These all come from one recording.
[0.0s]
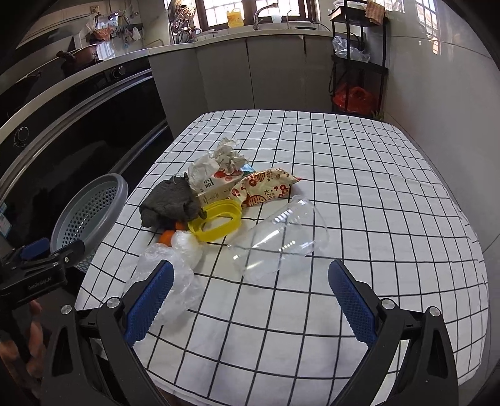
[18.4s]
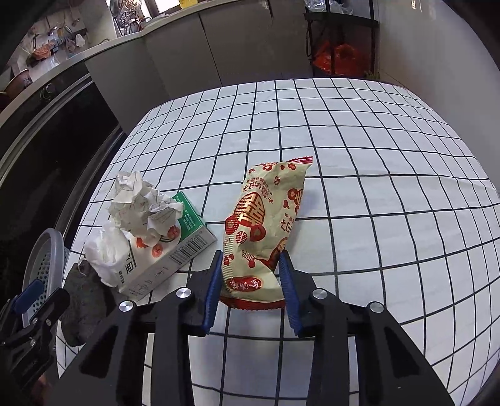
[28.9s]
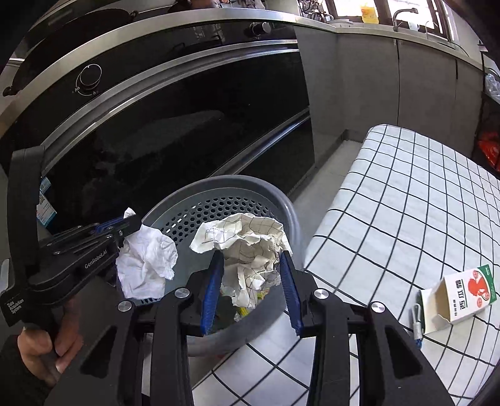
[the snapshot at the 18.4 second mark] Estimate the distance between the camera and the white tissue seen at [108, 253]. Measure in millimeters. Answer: 94
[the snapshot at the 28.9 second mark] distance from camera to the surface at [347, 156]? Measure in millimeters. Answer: 1011
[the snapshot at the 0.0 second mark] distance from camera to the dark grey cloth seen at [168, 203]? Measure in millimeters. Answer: 255
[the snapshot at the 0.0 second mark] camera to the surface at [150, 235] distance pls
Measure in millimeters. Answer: 273
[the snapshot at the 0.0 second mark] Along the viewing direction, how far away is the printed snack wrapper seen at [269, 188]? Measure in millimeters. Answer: 280
